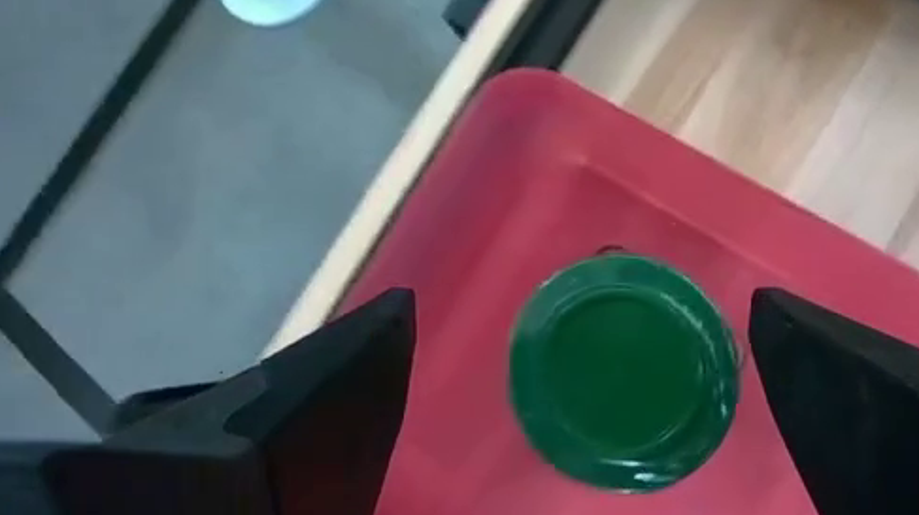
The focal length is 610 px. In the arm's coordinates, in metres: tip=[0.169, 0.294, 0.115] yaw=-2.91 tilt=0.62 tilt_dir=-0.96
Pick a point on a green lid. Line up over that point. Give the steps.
Green lid: at (623, 380)
Spot straight below the gripper: (595, 314)
Error right in the image: about 0.004 m
Error up in the image: about -0.012 m
Image right, in the arm's axes = (cos(yaw), sin(yaw)) = (cos(-2.91), sin(-2.91)) = (-0.973, -0.230)
Image up, in the arm's axes = (-sin(yaw), cos(yaw)) = (0.230, -0.973)
Move = error right * image right + error up * image up = 0.004 * (-0.973, -0.230) + (-0.012) * (0.230, -0.973) = (-0.007, 0.011) m
Target = tip + move = (0.169, 0.294) + (-0.007, 0.011) = (0.162, 0.305) m
Distance to move = sqrt((-0.007)^2 + 0.011^2) = 0.013 m
Lined up before the move (within 0.02 m)? 0.013 < 0.02, so yes
